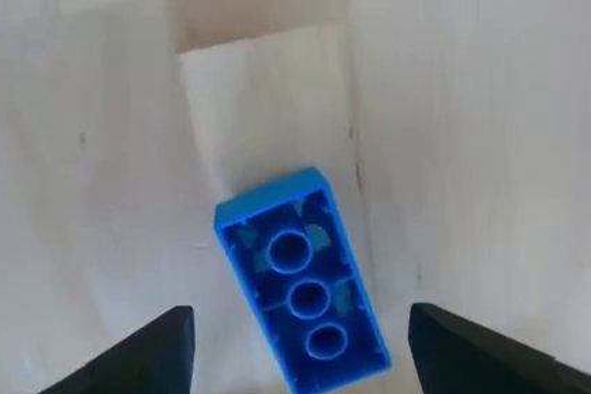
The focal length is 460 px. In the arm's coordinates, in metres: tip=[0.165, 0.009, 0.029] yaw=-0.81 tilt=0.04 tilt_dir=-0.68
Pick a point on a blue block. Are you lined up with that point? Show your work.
Blue block: at (279, 227)
Where the gripper would land: (288, 279)
Error right in the picture ≈ -0.003 m
Error up in the picture ≈ 0.016 m
Picture right, in the arm's axes = (cos(yaw), sin(yaw)) = (cos(-0.81), sin(-0.81)) = (0.689, -0.724)
Picture up, in the arm's axes = (-sin(yaw), cos(yaw)) = (0.724, 0.689)
Move = error right · picture right + error up · picture up = -0.003 · (0.689, -0.724) + 0.016 · (0.724, 0.689) = (0.010, 0.013) m
Goal = tip + move = (0.165, 0.009) + (0.010, 0.013) = (0.175, 0.022) m
Length of the move = √(0.010² + 0.013²) = 0.016 m
Lined up (within 0.02 m)? 0.016 < 0.02, so yes
